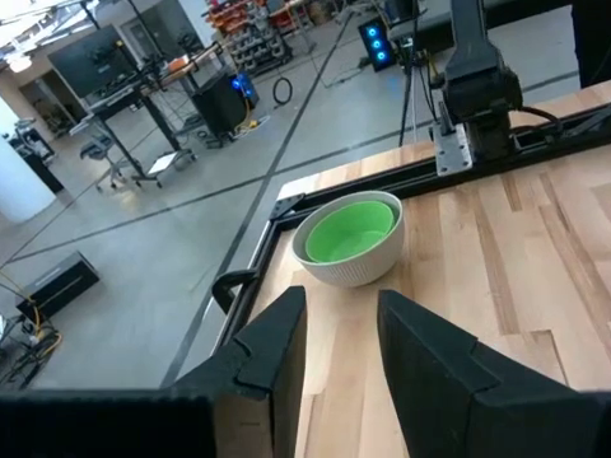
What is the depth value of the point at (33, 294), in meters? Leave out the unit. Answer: 3.180
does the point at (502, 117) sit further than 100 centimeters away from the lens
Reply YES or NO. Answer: NO
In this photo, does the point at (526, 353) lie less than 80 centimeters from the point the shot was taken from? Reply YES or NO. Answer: YES
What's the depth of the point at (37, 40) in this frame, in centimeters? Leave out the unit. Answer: 514.2
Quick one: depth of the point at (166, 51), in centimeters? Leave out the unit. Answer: 483.0
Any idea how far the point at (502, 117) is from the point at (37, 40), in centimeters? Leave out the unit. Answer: 626.4
